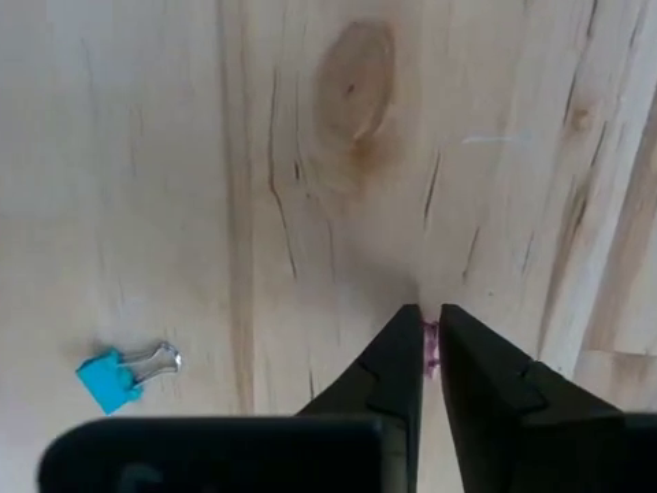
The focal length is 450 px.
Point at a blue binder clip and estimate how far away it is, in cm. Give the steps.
Position in the image: (108, 377)
Edge pixels: (91, 391), (172, 346)
Span in the image = √((172 − 91)² + (391 − 346)²) = 93 px
Real span ≈ 2.6 cm
Depth = focal length × real span / span in the image = 450 × 2.6 / 93 = 12.6 cm
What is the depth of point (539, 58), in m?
0.095
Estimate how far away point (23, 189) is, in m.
0.108
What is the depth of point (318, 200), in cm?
10.7
